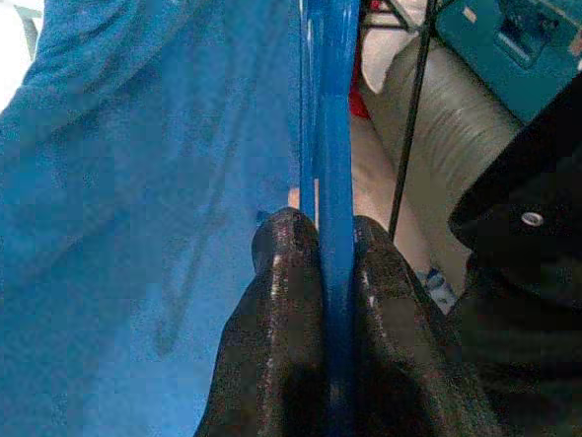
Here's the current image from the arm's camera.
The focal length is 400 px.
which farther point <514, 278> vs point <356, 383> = point <514, 278>
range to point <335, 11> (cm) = 8
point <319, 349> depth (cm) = 6
